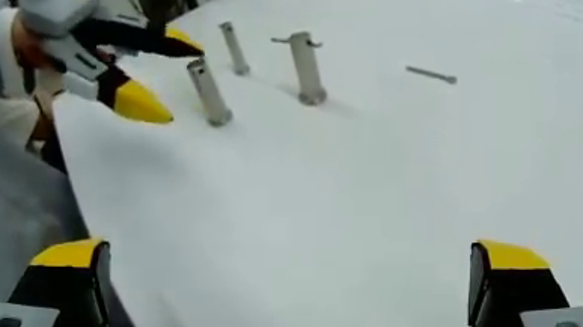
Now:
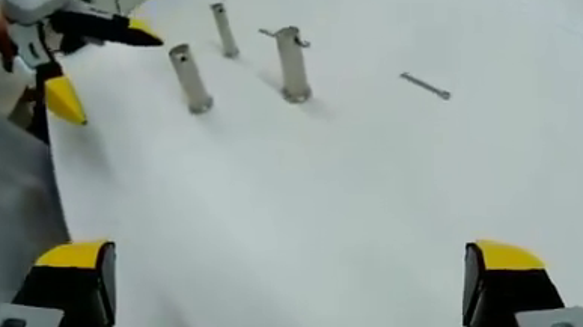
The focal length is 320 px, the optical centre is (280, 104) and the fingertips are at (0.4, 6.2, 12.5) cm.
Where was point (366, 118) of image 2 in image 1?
[381, 109]
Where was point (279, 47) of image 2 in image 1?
[293, 52]
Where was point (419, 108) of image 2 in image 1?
[428, 99]
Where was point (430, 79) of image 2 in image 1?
[434, 67]
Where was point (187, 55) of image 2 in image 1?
[204, 67]
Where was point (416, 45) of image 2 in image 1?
[416, 42]
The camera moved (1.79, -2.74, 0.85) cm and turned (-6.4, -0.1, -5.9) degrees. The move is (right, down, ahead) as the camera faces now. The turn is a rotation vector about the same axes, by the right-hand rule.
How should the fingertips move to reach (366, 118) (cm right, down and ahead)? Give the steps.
Same point in image 1: (381, 109)
Lens distortion: small
Corrected for the turn = (381, 109) rotated by (6.4, 0.1, 5.9) degrees = (383, 84)
Parallax in y = 84 - 118 = -34 px
Pixels from centre = 84 - 104 = -20 px
Depth = (focal length × move down - pixels from centre × move ahead) / parallax = (320 × (-2.74) - (-20) × 0.85) / (-34) = (-876.8 - (-17)) / (-34) = -859.8 / (-34) = 25.3 cm
Right of the camera ≈ 7.0 cm
Down from the camera ≈ 1.1 cm
Offset = (right, down, depth) - fingertips = (7.0, 1.1, 25.3) - (0.4, 6.2, 12.5) = (6.6, -5.1, 12.8) cm
If I closed now, would that point be between the fingertips? no
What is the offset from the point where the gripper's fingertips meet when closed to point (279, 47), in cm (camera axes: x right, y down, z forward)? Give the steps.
Same point in image 1: (293, 52)
Lens distortion: small
Corrected for the turn = (293, 52) rotated by (6.4, 0.1, 5.9) degrees = (301, 16)
Parallax in y = 16 - 47 = -31 px
Pixels from centre = 16 - 104 = -88 px
Depth = (focal length × move down - pixels from centre × move ahead) / parallax = (320 × (-2.74) - (-88) × 0.85) / (-31) = (-876.8 - (-74.8)) / (-31) = -802 / (-31) = 25.9 cm
Right of the camera = (x - centre x) × depth / focal length = (279 - 280) × 25.9 / 320 = -0.1 cm
Down from the camera = (y - centre y) × depth / focal length = (47 - 104) × 25.9 / 320 = -4.6 cm
Offset = (right, down, depth) - fingertips = (-0.1, -4.6, 25.9) - (0.4, 6.2, 12.5) = (-0.5, -10.8, 13.4) cm
If I closed now, would that point be between the fingertips? no
